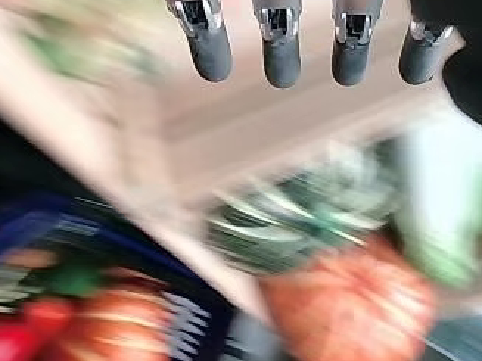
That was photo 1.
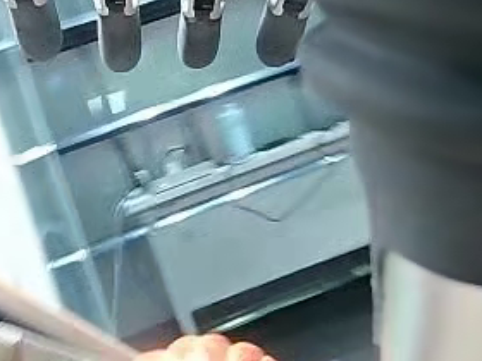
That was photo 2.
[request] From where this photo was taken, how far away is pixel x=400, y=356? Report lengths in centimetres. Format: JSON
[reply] {"answer_cm": 8.5}
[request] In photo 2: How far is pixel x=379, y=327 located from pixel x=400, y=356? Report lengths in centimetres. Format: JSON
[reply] {"answer_cm": 0.5}
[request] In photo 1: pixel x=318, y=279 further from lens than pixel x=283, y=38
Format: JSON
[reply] {"answer": true}
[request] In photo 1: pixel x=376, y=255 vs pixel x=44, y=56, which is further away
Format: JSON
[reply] {"answer": "pixel x=376, y=255"}
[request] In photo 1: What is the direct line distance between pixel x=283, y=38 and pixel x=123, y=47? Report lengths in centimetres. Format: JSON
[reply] {"answer_cm": 23.5}
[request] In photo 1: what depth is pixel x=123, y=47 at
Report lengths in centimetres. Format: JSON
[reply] {"answer_cm": 36.0}
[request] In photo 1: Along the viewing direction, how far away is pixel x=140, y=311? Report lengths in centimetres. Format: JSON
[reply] {"answer_cm": 65.6}
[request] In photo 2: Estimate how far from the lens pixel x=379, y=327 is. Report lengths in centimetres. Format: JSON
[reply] {"answer_cm": 8.8}
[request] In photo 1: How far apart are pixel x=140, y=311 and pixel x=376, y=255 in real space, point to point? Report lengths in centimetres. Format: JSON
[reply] {"answer_cm": 32.8}
